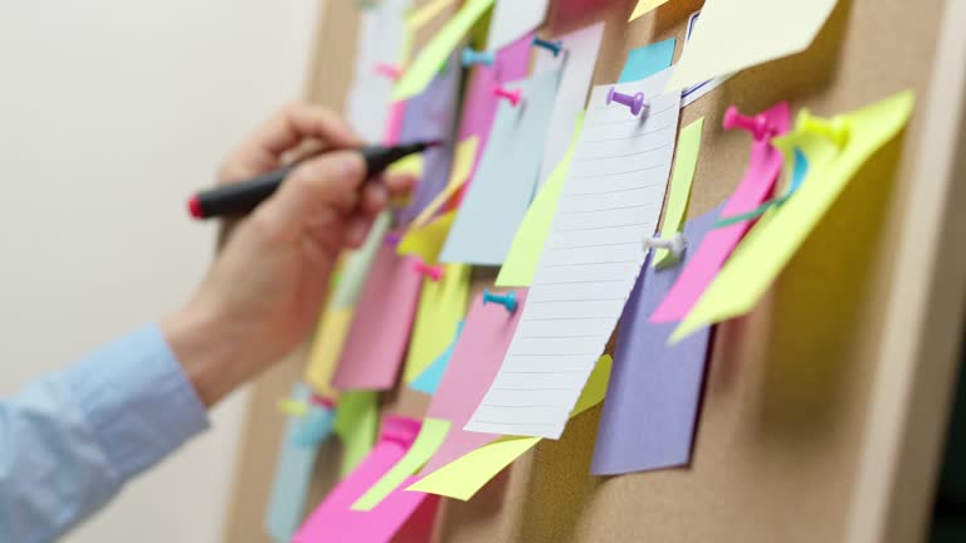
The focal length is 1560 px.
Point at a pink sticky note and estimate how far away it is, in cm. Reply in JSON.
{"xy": [731, 233], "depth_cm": 50.7}
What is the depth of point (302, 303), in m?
0.968
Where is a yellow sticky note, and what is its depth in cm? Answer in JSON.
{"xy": [796, 210], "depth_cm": 47.1}
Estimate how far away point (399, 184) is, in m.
0.905
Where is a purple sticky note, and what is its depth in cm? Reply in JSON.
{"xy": [653, 380], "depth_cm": 54.8}
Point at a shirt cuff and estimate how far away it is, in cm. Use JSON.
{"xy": [137, 400], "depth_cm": 88.7}
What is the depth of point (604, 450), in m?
0.566
